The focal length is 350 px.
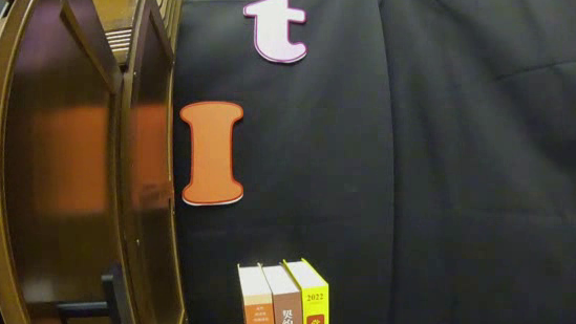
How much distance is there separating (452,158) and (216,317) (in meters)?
0.911

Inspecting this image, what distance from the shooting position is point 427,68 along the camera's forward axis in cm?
100.7

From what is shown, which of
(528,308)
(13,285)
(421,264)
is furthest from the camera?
(421,264)

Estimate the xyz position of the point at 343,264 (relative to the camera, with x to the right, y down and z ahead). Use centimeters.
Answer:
(18.2, 37.4, 102.9)

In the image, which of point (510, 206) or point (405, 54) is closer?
point (510, 206)

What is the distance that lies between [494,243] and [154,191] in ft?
2.612

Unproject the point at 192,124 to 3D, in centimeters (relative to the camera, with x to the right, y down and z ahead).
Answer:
(-27.6, -13.2, 95.4)

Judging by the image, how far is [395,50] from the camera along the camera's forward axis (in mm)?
1148

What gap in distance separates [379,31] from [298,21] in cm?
30.5

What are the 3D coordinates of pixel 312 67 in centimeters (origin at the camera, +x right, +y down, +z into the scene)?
(7.7, -35.9, 107.8)

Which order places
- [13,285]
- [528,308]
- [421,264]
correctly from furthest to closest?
[421,264] → [528,308] → [13,285]

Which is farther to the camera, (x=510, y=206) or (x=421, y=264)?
(x=421, y=264)

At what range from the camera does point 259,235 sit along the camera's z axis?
3.260ft

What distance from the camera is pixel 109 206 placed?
316 millimetres

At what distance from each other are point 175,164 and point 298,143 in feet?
1.235

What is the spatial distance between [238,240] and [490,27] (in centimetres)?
103.7

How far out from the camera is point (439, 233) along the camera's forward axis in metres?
0.910

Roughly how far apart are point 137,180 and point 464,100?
86.4cm

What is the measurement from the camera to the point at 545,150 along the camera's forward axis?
2.005ft

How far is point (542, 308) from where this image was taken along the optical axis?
53.8 centimetres

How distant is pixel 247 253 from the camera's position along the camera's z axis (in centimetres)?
98.1

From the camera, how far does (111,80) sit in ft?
1.048
